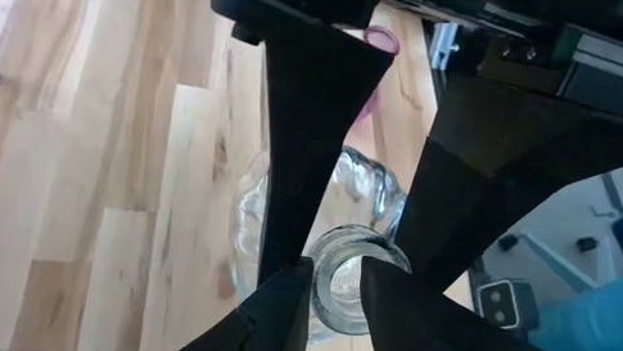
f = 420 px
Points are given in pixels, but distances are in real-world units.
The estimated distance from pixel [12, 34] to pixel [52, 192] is 17.4cm.
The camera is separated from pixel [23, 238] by 32.2cm.
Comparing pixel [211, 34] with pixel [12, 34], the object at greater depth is pixel [211, 34].
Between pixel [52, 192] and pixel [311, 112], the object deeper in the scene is pixel [52, 192].
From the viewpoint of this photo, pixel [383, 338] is 8.8cm away.
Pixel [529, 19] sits 8.7cm from the camera.
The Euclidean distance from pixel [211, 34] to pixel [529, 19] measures 44.2cm.
